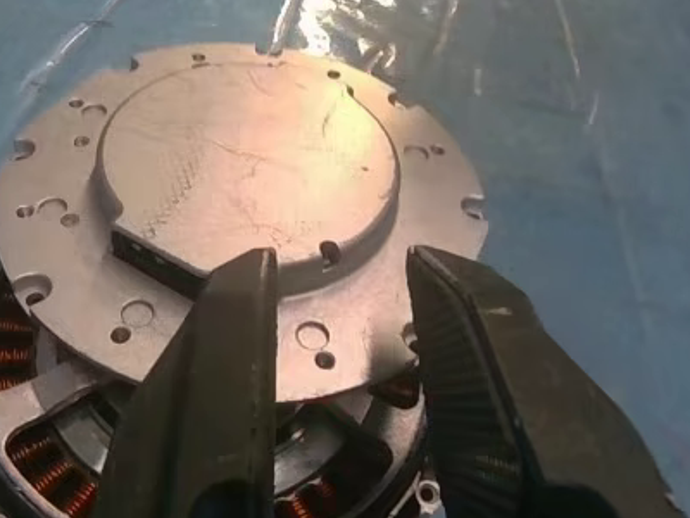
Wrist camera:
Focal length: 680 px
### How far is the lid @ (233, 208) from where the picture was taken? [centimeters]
11.0 centimeters

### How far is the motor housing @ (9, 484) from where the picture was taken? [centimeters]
9.8 centimeters

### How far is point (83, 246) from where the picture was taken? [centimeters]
10.8 centimeters

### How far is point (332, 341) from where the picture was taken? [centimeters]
10.4 centimeters

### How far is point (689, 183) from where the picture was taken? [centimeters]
22.6 centimeters

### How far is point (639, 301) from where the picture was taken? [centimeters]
18.9 centimeters

